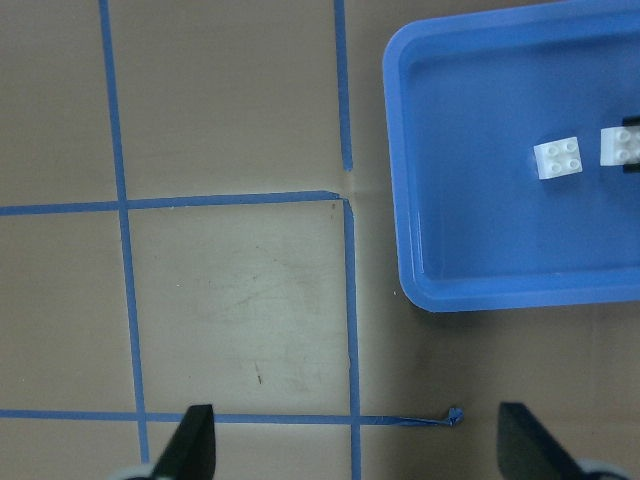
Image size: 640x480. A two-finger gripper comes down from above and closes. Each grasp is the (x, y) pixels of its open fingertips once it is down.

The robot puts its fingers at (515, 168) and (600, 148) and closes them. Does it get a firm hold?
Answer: No

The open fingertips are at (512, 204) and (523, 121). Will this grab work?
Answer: No

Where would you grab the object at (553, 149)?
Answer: [[523, 166], [585, 151]]

